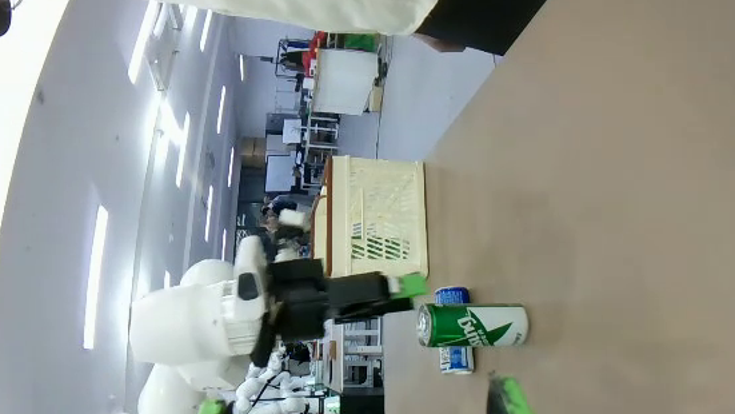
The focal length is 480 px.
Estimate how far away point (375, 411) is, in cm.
267.1
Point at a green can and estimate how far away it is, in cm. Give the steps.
Location: (444, 325)
Edges: (473, 305), (473, 346)
Size in the image = 346 − 305 = 41 px
True size ≈ 5.0 cm
Depth = focal length × true size / size in the image = 480 × 5.0 / 41 = 58.5 cm
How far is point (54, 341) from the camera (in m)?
2.330
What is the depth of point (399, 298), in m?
0.504
